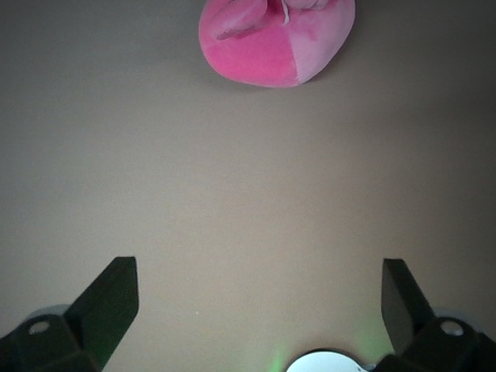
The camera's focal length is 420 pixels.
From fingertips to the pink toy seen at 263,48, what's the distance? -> about 29.1 centimetres
